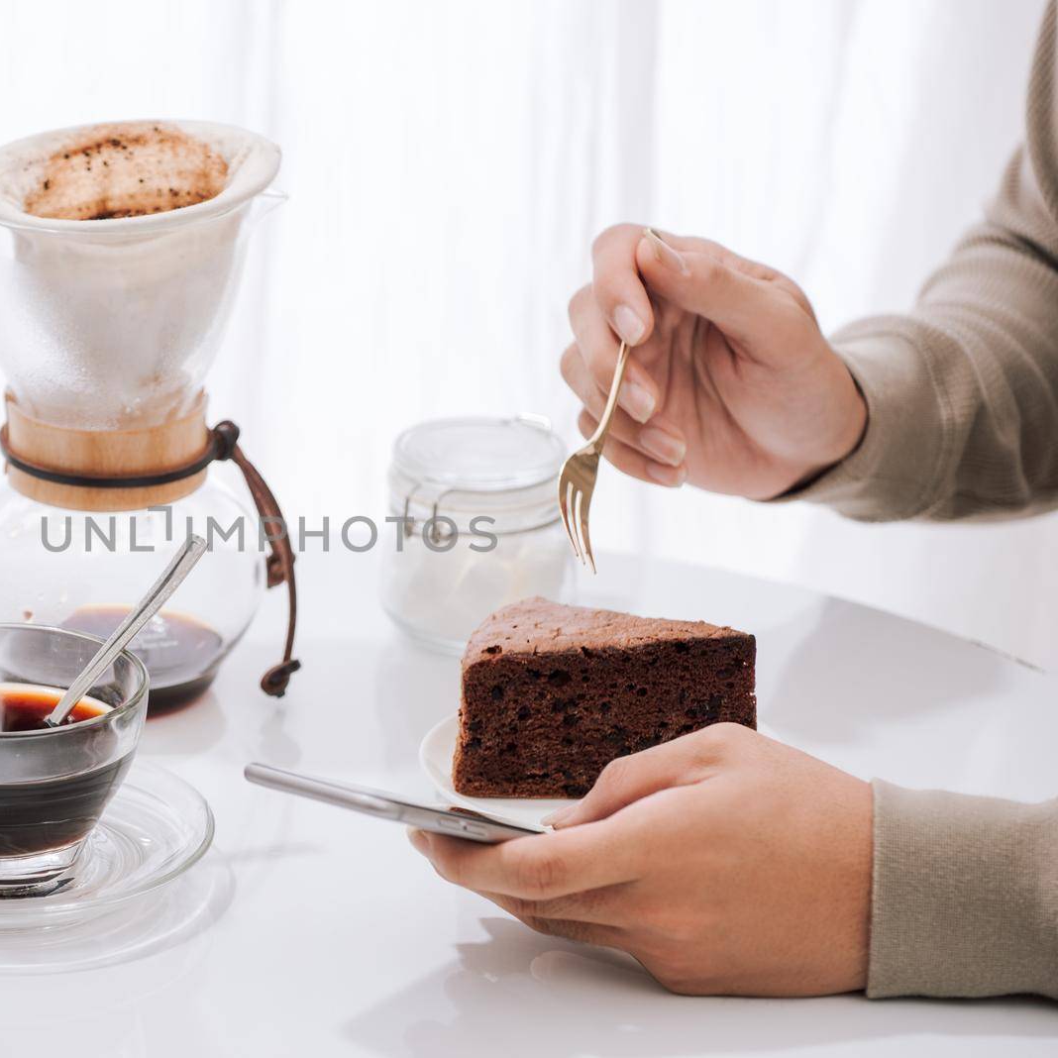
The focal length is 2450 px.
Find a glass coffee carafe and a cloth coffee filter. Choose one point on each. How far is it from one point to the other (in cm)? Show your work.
Glass coffee carafe: at (114, 402), depth ≈ 86.3 cm
Cloth coffee filter: at (111, 264), depth ≈ 82.4 cm
Offset across the image ≈ 4.5 cm
Depth offset = 86.3 − 82.4 = 3.9 cm
Total distance = √(offset across the image² + depth offset²) = √(4.5² + 3.9²) = 6.0 cm
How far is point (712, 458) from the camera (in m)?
1.016
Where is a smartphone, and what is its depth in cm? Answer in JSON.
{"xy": [386, 804], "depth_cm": 68.7}
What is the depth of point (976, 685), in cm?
91.3
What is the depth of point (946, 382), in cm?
103.6
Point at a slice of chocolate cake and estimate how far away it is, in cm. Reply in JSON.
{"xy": [589, 694], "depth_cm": 81.6}
